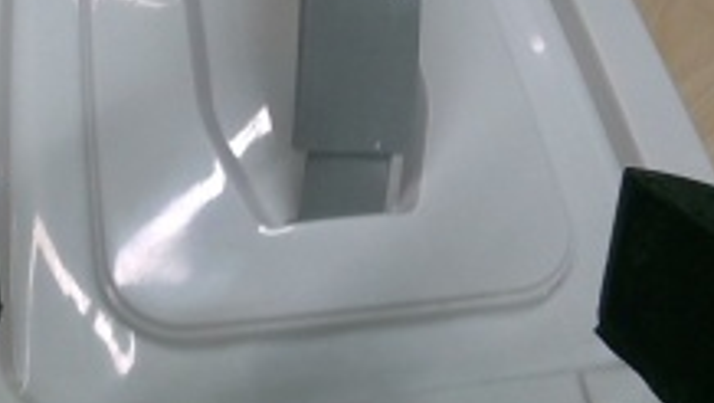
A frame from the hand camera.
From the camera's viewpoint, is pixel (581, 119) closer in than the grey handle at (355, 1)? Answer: No.
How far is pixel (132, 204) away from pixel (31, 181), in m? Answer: I'd say 0.027 m.
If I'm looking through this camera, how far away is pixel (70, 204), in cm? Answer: Approximately 17.2 cm.
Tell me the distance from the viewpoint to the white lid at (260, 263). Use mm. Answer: It's 180 mm away.
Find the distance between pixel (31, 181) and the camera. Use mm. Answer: It's about 171 mm away.
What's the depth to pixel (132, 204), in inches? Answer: 7.0 in or so.
